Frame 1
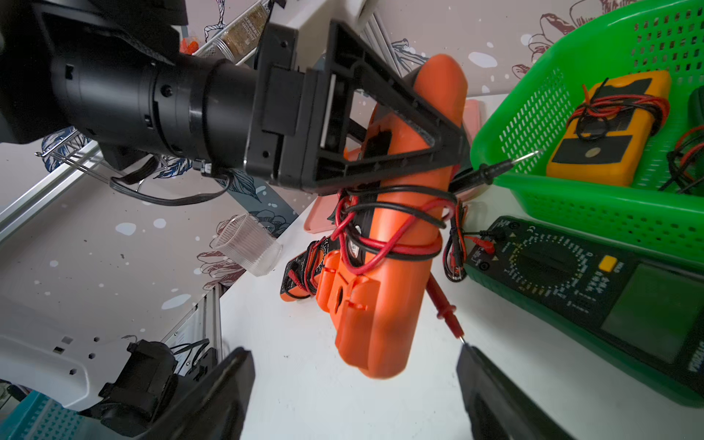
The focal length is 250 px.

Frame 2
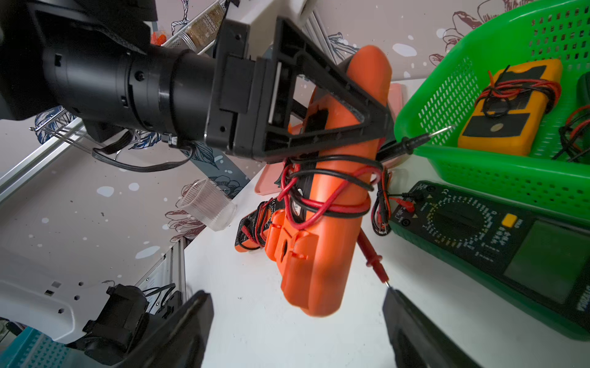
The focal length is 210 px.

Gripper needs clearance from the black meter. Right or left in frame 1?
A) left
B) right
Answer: A
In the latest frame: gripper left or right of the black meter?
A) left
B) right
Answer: A
